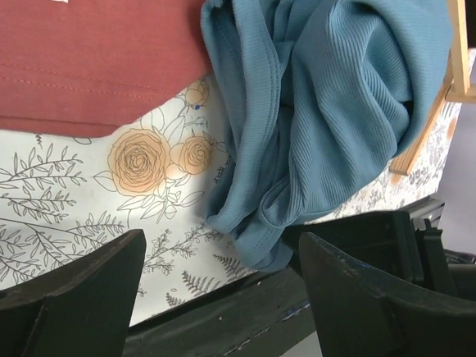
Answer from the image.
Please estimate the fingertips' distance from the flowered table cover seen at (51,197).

Looks like 9.0 centimeters.

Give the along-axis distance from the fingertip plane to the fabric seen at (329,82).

That'd be 6.3 centimeters.

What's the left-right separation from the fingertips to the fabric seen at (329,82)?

Best guess: 5.3 centimeters to the right.

